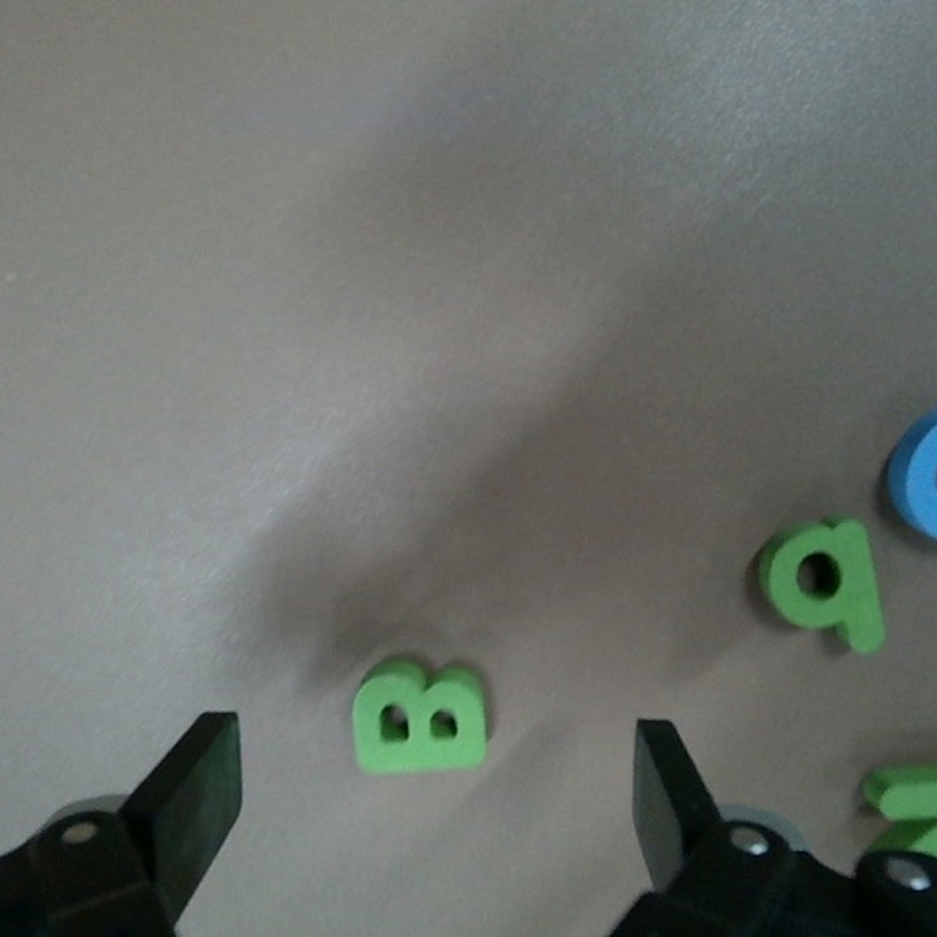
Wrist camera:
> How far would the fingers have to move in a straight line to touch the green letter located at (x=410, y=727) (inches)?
0.7
